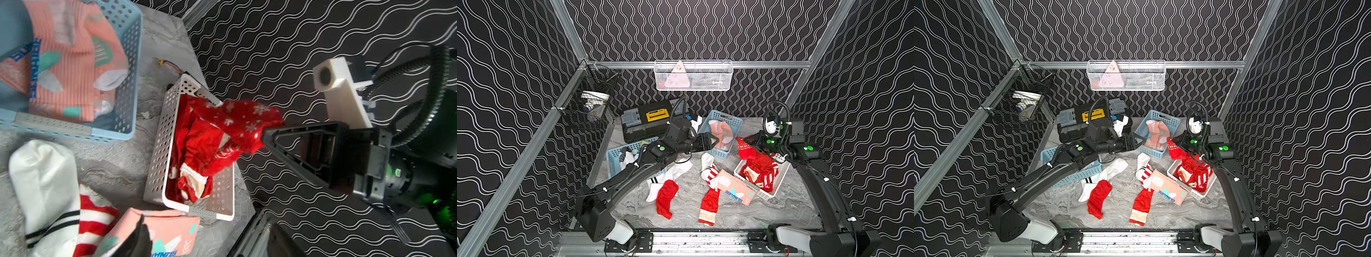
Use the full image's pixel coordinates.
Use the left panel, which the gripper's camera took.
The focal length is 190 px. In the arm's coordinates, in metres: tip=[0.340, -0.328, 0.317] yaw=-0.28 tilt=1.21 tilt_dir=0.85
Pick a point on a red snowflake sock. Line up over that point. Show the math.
Red snowflake sock: at (240, 125)
Where the gripper would land: (62, 244)
Error right in the picture ≈ 0.095 m
Error up in the picture ≈ 0.118 m
Picture right, in the arm's axes = (cos(yaw), sin(yaw)) = (cos(-0.28), sin(-0.28)) = (0.961, -0.276)
Picture up, in the arm's axes = (-sin(yaw), cos(yaw)) = (0.276, 0.961)
Move = error right × picture right + error up × picture up = 0.095 × (0.961, -0.276) + 0.118 × (0.276, 0.961) = (0.124, 0.087) m
Target = tip + move = (0.340, -0.328) + (0.124, 0.087) = (0.464, -0.241) m
Distance to move = √(0.124² + 0.087²) = 0.151 m
Already lined up (within 0.02 m)? 0.151 ≥ 0.02, so no
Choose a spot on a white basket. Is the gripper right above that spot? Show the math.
White basket: at (159, 149)
Where the gripper would land: (62, 244)
Error right in the picture ≈ 0.125 m
Error up in the picture ≈ 0.167 m
Picture right, in the arm's axes = (cos(yaw), sin(yaw)) = (cos(-0.28), sin(-0.28)) = (0.961, -0.276)
Picture up, in the arm's axes = (-sin(yaw), cos(yaw)) = (0.276, 0.961)
Move = error right × picture right + error up × picture up = 0.125 × (0.961, -0.276) + 0.167 × (0.276, 0.961) = (0.166, 0.126) m
Target = tip + move = (0.340, -0.328) + (0.166, 0.126) = (0.506, -0.202) m
Distance to move = √(0.166² + 0.126²) = 0.208 m
Lined up (within 0.02 m)? 0.208 ≥ 0.02, so no
